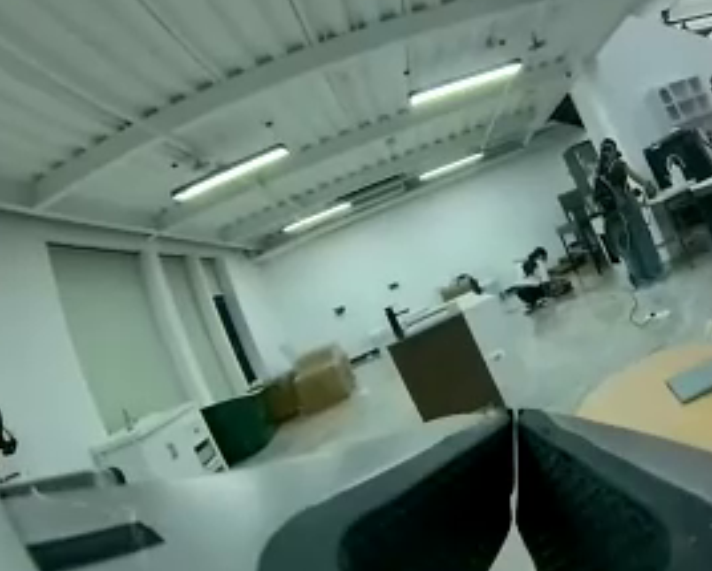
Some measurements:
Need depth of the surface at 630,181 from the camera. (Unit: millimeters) 3196
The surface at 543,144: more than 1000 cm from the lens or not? no
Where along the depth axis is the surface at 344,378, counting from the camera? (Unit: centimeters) 525.7
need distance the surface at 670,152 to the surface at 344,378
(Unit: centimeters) 473.6
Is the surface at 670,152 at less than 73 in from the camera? no
